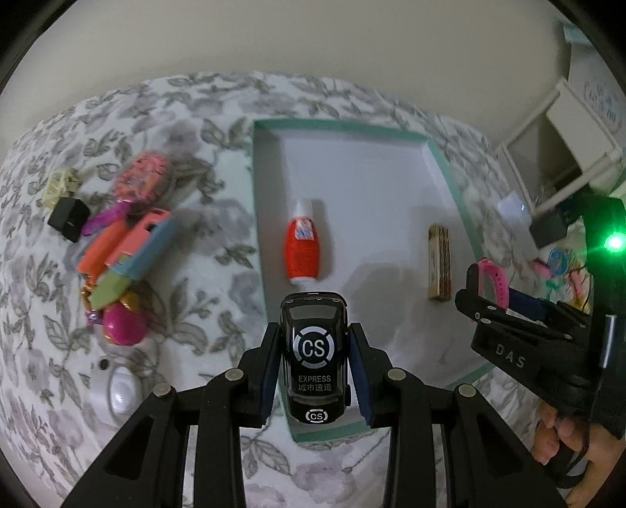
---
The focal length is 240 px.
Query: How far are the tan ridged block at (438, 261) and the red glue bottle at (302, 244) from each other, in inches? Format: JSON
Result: {"result_in": 5.3}
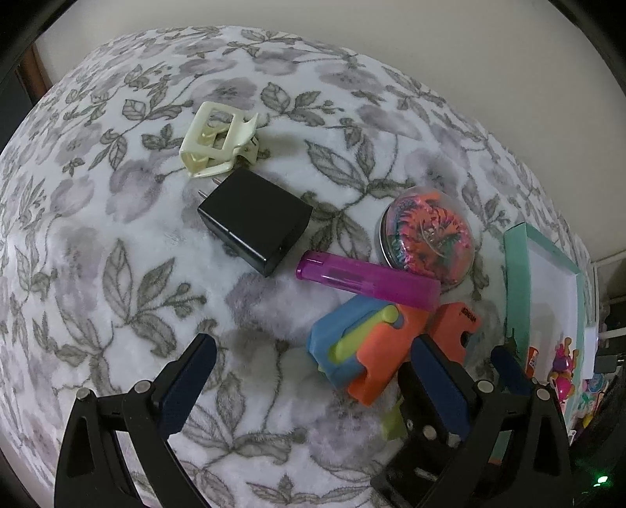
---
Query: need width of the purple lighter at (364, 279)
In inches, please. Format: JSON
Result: {"result_in": 0.7}
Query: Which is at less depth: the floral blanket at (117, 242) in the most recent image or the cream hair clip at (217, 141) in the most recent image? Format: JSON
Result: {"result": "floral blanket"}
